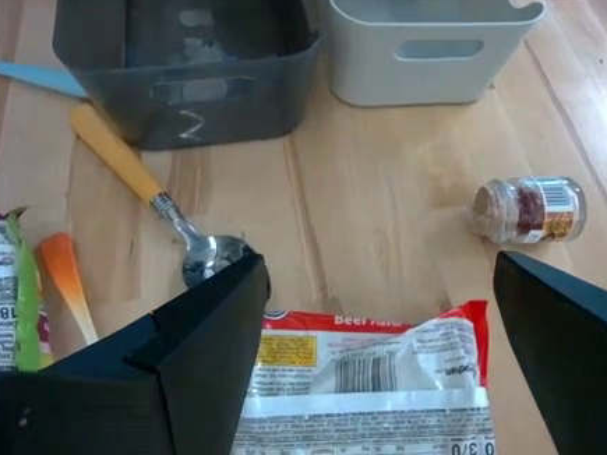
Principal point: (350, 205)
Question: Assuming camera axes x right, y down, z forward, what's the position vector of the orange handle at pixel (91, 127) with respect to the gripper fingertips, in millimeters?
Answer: (-179, -67, 186)

